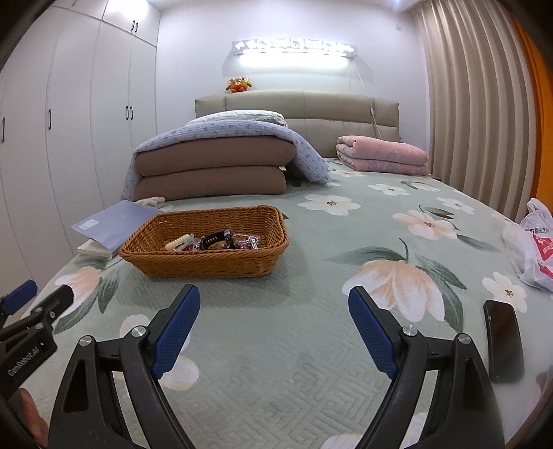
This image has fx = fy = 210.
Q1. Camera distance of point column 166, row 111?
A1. Looks like 1.708 m.

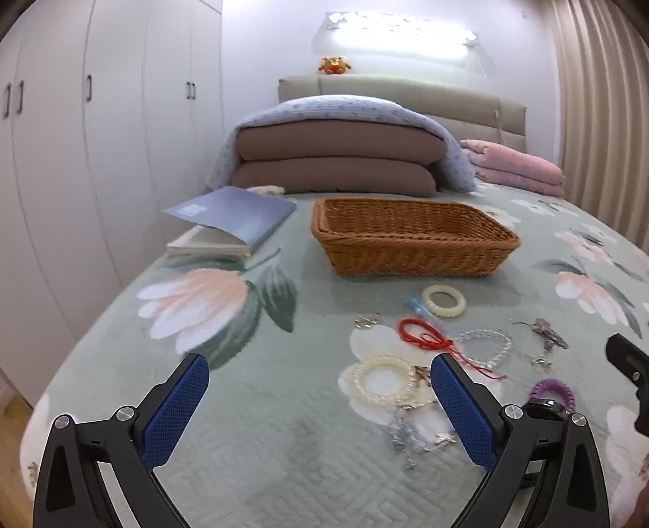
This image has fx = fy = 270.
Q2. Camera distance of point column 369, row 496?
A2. Looks like 0.116 m.

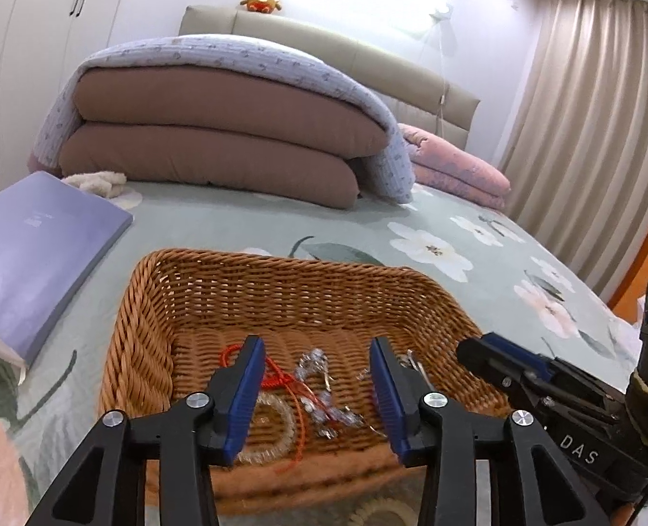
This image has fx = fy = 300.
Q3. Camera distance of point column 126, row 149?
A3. Looks like 0.408 m.

